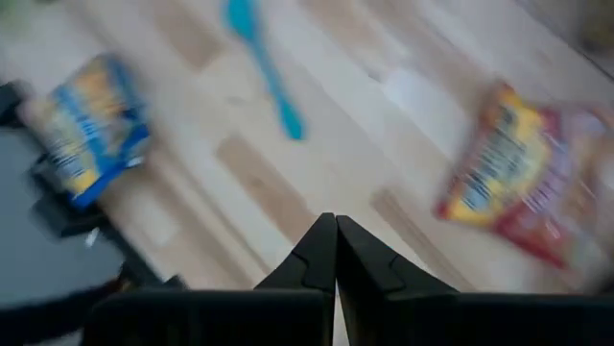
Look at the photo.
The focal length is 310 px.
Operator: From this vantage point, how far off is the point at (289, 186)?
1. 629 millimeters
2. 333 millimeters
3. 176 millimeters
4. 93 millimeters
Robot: 2. 333 millimeters
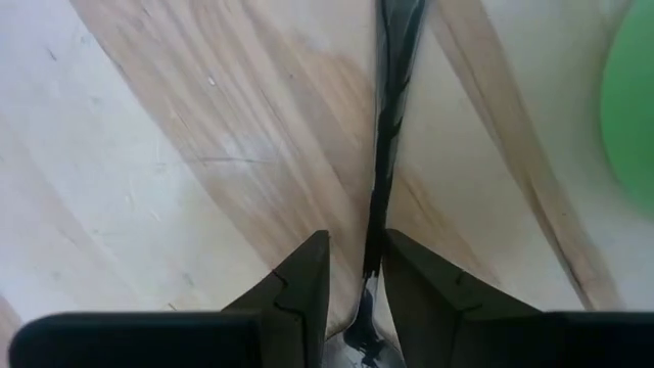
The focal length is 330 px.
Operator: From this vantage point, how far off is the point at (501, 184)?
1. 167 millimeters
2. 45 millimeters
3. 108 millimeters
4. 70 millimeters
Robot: 3. 108 millimeters
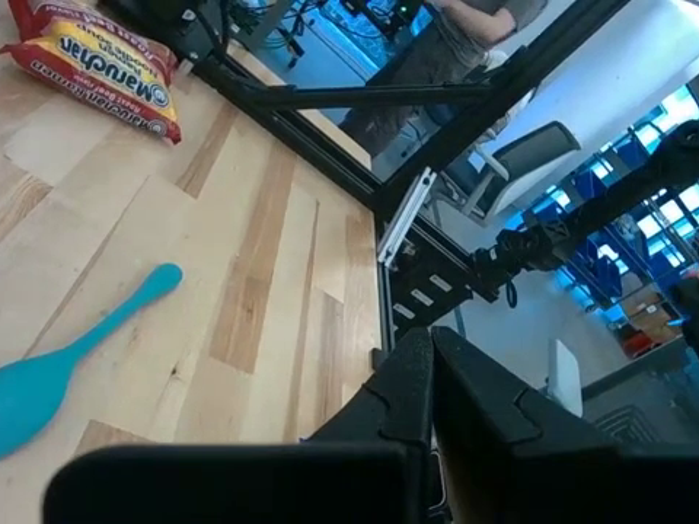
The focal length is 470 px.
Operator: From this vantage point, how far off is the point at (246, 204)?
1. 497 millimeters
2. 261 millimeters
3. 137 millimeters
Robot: 1. 497 millimeters
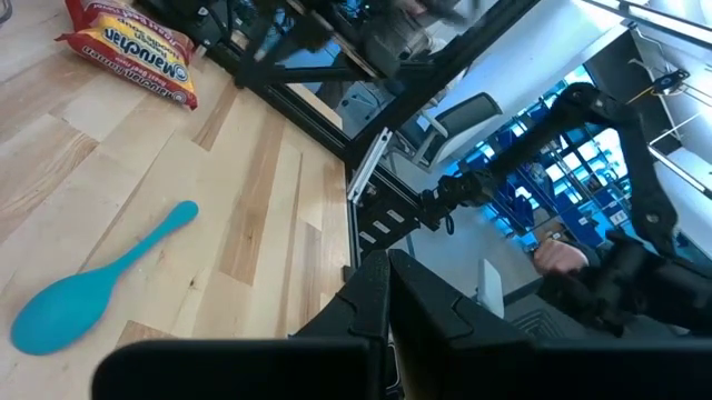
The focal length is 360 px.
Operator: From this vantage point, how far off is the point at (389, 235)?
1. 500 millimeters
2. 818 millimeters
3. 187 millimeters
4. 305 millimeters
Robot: 2. 818 millimeters
